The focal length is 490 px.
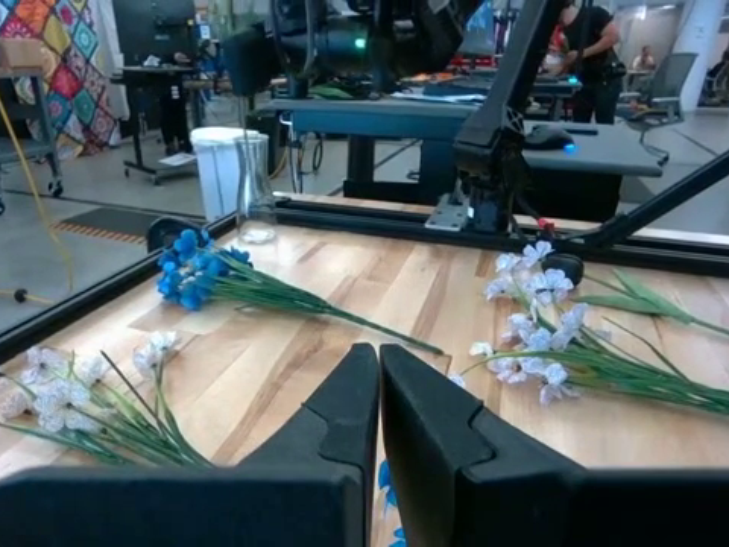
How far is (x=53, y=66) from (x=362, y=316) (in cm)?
559.2

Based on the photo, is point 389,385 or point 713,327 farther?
point 713,327

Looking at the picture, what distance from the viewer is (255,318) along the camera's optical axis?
484mm

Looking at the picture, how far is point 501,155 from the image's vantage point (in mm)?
629

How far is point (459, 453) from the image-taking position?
62 millimetres

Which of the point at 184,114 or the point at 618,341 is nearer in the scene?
the point at 618,341

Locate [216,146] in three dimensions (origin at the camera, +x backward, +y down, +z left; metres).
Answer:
(-3.011, -0.788, 0.923)

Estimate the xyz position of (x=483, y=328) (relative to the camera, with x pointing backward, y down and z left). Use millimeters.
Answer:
(-482, 54, -114)

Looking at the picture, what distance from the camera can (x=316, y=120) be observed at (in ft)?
3.497

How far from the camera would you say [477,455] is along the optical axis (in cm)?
6.1

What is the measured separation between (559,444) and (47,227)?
11.546 feet

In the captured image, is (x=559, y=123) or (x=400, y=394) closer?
(x=400, y=394)

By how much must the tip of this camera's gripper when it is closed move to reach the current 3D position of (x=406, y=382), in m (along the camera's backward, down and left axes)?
(0.025, -0.001, -0.004)

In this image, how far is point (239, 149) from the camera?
0.655m

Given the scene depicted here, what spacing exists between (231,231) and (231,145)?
2.444m

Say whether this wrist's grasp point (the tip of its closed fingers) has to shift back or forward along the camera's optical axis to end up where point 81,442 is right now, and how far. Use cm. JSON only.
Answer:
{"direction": "forward", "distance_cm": 20.0}

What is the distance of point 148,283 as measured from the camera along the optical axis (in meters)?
0.547

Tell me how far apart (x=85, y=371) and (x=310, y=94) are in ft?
2.916

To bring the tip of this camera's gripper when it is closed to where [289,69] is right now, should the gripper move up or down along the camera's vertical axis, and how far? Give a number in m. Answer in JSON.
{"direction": "up", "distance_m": 0.233}

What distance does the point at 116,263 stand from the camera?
262.5 centimetres

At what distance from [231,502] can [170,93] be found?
16.350 ft

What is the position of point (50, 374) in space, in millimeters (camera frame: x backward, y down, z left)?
(-382, 82, 256)

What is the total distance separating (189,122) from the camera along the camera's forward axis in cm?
468.8

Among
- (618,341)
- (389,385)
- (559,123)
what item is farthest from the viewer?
(559,123)

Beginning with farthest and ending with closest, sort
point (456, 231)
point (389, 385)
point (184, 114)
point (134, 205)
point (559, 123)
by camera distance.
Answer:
point (184, 114) > point (134, 205) > point (559, 123) > point (456, 231) > point (389, 385)

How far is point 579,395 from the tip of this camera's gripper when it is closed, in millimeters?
329

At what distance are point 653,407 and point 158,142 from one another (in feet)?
17.453
